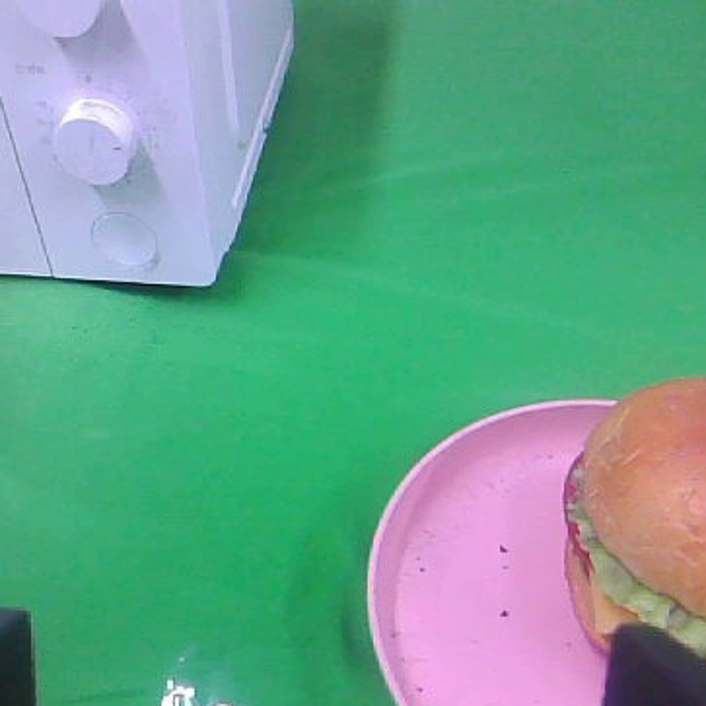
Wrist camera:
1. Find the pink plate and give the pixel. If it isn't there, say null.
483,644
